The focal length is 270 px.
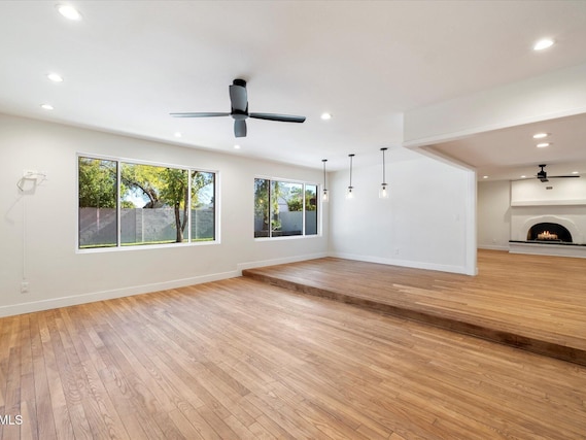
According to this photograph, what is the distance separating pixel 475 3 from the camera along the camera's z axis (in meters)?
1.88

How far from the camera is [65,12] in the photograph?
181 cm

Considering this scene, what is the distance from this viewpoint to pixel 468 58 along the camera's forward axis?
8.26ft

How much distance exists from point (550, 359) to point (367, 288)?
7.71ft

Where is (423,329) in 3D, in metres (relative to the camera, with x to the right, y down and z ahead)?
(1.61, 1.36, 3.50)

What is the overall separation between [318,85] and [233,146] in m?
2.90

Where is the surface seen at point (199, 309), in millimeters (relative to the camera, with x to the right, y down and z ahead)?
(-1410, 1338, 4010)

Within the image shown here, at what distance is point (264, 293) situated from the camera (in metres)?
4.99

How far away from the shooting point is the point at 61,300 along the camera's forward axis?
395 cm

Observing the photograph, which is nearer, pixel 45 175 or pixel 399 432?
pixel 399 432

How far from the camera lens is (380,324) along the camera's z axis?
3.63 m

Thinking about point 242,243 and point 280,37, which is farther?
point 242,243

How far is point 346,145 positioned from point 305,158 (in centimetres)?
137

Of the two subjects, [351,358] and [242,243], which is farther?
[242,243]

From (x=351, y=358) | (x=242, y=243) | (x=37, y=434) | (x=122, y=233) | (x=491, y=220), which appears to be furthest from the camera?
(x=491, y=220)

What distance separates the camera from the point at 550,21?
2062mm

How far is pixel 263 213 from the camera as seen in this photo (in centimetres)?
697

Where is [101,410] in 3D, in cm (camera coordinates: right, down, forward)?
(-138, 137, 189)

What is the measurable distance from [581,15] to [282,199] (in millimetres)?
6022

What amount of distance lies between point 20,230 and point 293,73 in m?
4.26

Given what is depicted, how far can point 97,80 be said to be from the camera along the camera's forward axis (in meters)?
2.75

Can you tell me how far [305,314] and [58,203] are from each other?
13.3 ft

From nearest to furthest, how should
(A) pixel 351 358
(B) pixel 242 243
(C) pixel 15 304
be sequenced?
(A) pixel 351 358, (C) pixel 15 304, (B) pixel 242 243
